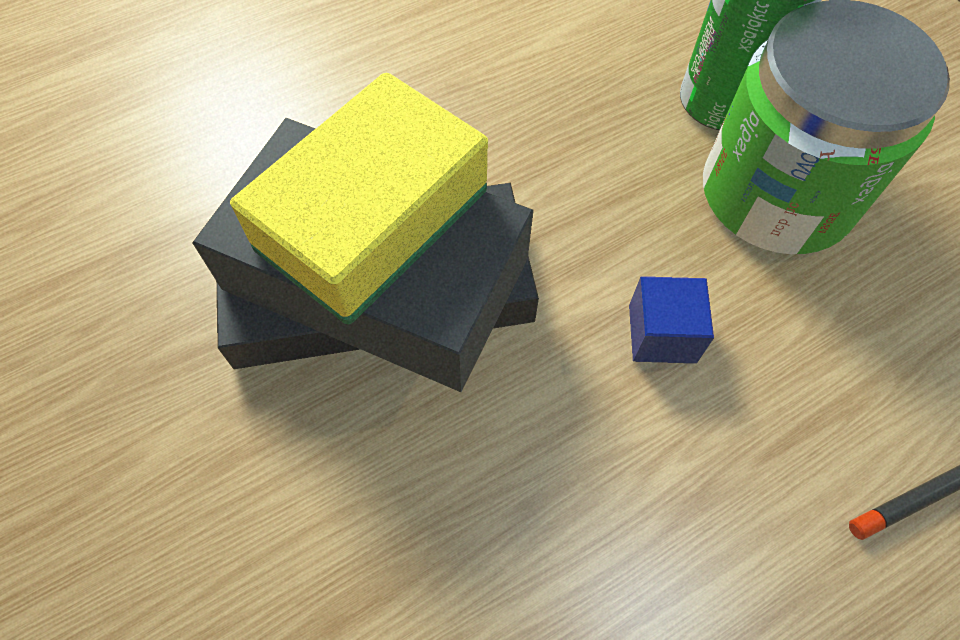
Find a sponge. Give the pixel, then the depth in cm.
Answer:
(364,195), 29.1 cm

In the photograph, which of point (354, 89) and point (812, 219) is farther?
point (354, 89)

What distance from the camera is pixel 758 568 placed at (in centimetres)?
33.2

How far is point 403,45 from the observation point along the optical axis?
47.7cm

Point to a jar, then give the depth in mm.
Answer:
(823,124), 322 mm

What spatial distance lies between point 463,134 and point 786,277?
205 millimetres

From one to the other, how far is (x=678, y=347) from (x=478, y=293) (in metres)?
0.111

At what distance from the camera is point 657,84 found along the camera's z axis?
0.463 m

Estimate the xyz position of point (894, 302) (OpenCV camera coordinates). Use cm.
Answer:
(22.2, -0.9, 39.4)

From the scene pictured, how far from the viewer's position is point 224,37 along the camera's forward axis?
47.9 centimetres

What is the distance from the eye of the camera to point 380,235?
0.283 meters

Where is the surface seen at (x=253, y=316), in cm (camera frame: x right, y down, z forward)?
(-11.0, -0.2, 35.7)

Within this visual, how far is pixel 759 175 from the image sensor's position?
364mm

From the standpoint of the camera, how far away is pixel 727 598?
32.6cm

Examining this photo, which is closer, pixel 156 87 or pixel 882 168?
pixel 882 168

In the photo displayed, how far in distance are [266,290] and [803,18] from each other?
11.04 inches

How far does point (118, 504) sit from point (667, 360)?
27.4 cm

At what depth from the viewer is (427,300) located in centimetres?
31.1

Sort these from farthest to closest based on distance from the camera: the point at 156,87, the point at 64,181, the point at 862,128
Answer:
the point at 156,87
the point at 64,181
the point at 862,128
